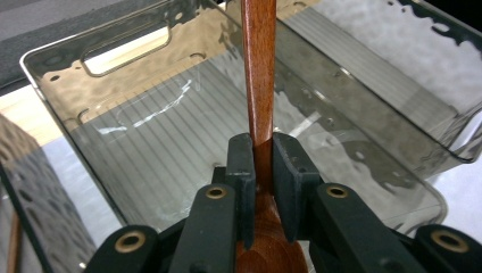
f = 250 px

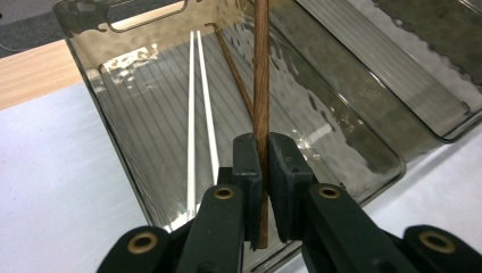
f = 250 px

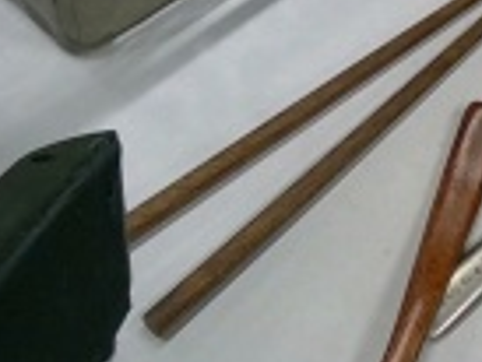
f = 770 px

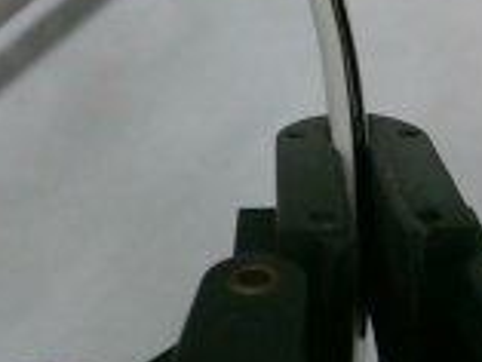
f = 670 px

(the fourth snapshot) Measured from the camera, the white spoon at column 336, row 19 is 8.6 cm away.
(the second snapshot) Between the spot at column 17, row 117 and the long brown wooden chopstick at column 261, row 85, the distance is 27.0 cm.
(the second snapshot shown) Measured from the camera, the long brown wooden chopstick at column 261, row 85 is 9.1 cm away.
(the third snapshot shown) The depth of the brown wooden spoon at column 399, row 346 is 20.2 cm.
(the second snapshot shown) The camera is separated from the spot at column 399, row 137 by 19.4 cm.
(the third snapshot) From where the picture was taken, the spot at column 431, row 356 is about 21.3 cm away.
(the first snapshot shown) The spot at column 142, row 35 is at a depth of 22.7 cm.
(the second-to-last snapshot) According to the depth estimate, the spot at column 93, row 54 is 26.3 cm from the camera.
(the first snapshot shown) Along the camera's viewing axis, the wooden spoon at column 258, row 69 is 8.8 cm out.
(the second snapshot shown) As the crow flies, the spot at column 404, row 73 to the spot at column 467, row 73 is 6.8 cm.
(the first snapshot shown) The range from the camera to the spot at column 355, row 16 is 31.4 cm.
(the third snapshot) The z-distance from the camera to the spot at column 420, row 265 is 21.8 cm.
